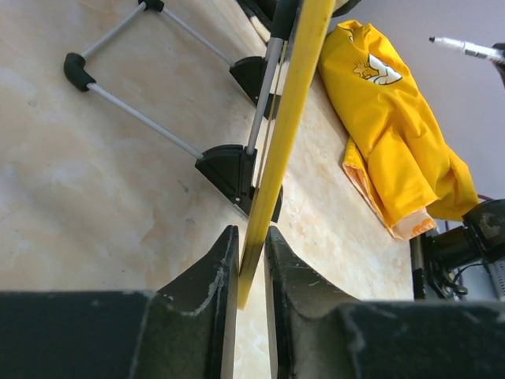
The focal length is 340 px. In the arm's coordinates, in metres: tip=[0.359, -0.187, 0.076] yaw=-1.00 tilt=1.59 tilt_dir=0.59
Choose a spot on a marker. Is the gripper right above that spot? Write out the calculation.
Marker: at (485, 53)
Spot straight below the gripper: (171, 286)
Error right in the picture ~ 0.174 m
Error up in the picture ~ 0.209 m
Picture right, in the arm's axes = (cos(yaw), sin(yaw)) = (cos(-1.00), sin(-1.00)) = (0.540, -0.841)
Picture up, in the arm's axes = (-sin(yaw), cos(yaw)) = (0.841, 0.540)
Move = error right * picture right + error up * picture up = 0.174 * (0.540, -0.841) + 0.209 * (0.841, 0.540) = (0.270, -0.033) m
Goal = tip + move = (0.359, -0.187) + (0.270, -0.033) = (0.629, -0.220) m
Distance to move = sqrt(0.270**2 + (-0.033)**2) = 0.272 m
Lined up (within 0.02 m)? 0.272 >= 0.02, so no
